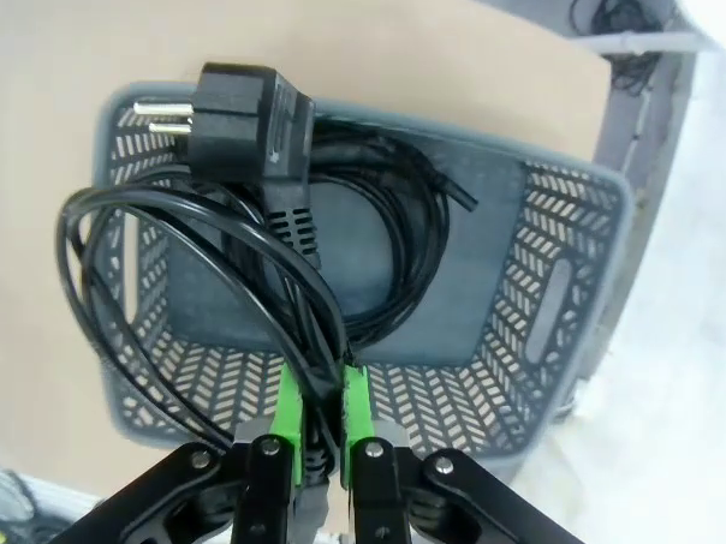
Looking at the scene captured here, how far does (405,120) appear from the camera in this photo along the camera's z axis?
20.0cm

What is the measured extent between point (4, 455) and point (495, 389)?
23.76 inches

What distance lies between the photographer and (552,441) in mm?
1481

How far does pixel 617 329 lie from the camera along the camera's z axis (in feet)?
4.686

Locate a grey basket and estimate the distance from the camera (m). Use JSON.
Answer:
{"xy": [554, 291], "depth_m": 0.297}

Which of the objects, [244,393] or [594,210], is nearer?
[594,210]

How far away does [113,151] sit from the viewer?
7.67 inches

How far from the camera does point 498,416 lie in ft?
1.105

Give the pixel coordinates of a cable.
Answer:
[209,256]

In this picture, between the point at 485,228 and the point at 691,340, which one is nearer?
the point at 485,228

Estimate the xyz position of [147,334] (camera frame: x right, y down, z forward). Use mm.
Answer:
(-159, 46, 295)

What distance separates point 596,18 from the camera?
3.552ft

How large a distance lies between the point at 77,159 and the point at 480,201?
1.089 feet

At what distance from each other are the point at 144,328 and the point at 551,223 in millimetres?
311

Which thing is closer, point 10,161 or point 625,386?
point 10,161

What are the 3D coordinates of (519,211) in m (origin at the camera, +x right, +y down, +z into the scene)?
(0.133, -0.051, 0.353)

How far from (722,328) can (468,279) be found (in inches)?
49.21

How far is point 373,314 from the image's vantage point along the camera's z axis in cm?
36.3

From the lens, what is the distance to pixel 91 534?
0.207 ft
